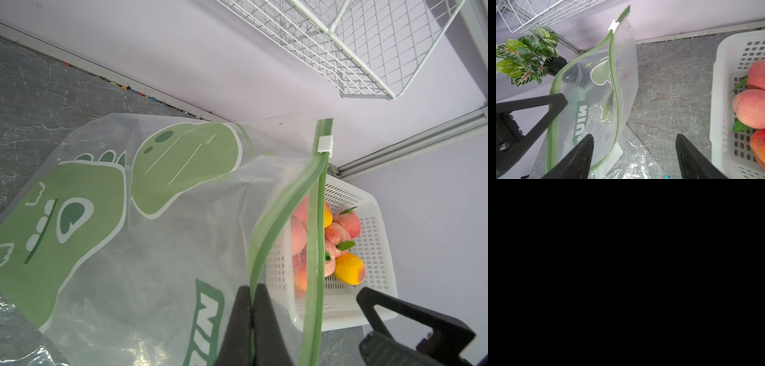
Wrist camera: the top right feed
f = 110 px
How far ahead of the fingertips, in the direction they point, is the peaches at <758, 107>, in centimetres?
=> Still 8.9 cm.
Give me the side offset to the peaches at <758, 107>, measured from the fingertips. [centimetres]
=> Probably 21.8 cm right.
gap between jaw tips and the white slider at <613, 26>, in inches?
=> Approximately 4.6 in.
